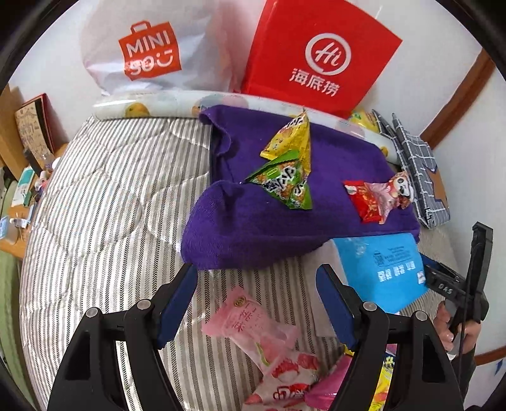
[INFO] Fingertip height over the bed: 5.0 cm
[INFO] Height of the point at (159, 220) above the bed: 0.0 cm
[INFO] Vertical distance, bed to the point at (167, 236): 0.0 cm
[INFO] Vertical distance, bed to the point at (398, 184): 5.8 cm
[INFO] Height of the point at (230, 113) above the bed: 3.0 cm
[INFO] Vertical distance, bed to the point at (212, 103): 3.7 cm
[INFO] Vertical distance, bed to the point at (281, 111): 3.9 cm
